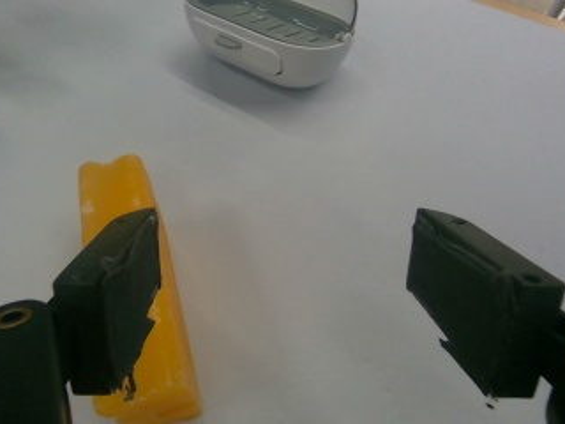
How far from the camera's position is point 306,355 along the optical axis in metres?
0.191

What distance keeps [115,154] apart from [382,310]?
0.648ft

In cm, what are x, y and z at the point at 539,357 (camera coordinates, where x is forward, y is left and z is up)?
(7.3, -4.6, -2.6)

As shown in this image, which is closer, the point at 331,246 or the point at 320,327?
the point at 320,327

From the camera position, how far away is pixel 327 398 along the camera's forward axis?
0.181 metres

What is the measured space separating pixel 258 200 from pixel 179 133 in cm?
8.2

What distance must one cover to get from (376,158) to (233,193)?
0.327ft

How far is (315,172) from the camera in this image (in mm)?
255

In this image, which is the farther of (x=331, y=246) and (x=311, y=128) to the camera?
(x=311, y=128)

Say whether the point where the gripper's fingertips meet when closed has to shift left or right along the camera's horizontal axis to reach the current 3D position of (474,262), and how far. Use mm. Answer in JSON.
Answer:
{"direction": "right", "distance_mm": 38}

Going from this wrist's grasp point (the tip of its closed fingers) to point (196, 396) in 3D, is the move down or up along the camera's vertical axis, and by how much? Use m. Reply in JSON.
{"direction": "down", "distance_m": 0.062}

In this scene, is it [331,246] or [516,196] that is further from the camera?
[516,196]

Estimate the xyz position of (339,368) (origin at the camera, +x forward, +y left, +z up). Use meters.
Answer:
(0.188, -0.027, -0.076)

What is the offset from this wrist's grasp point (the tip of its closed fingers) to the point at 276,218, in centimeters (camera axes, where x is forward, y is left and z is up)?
(12.2, 0.4, 0.3)

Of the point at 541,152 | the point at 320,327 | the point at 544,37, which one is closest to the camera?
the point at 320,327

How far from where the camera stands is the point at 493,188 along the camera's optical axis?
0.835ft

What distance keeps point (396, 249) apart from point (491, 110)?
0.149 meters

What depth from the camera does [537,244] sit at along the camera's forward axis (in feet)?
0.763

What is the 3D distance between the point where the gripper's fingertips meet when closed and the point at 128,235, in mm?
46

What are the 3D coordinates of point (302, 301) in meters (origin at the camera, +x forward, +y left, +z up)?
(0.206, -0.010, -0.047)

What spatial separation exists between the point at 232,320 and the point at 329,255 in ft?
0.216

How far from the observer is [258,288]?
0.209 m

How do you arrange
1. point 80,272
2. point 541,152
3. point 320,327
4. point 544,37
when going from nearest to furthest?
point 80,272 → point 320,327 → point 541,152 → point 544,37

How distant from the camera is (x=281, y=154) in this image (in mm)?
263

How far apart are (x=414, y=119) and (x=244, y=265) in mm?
168

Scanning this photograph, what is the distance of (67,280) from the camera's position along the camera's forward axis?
64mm

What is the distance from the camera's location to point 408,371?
0.190 metres
